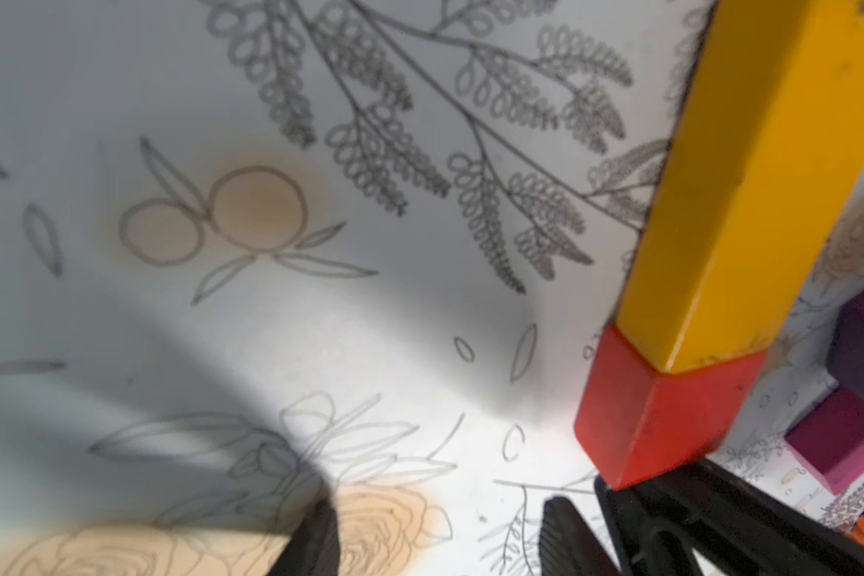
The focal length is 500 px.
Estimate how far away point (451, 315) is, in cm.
8.2
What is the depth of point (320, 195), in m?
0.064
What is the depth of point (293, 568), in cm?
7.5
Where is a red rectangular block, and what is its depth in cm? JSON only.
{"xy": [651, 420], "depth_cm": 9.5}
